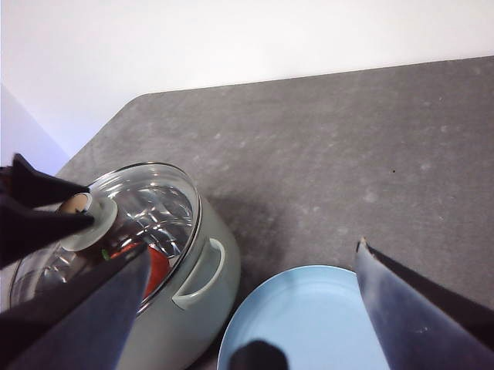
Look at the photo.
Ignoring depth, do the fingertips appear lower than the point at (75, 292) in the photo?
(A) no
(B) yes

(A)

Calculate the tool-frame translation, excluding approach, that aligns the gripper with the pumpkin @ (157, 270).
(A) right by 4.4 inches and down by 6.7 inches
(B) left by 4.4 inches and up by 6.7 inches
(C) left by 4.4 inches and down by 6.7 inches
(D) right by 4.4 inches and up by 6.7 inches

(C)

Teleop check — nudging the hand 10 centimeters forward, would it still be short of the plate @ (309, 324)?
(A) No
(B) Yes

(B)

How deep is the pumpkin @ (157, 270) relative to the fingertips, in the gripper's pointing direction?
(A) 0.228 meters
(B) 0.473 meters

(A)

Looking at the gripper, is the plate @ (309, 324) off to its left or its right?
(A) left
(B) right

(B)

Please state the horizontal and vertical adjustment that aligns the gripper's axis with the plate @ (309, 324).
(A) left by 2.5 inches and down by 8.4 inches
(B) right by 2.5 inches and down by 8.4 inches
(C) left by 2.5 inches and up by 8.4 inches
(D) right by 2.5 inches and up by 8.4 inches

(B)

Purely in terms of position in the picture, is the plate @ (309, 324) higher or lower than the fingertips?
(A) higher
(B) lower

(B)

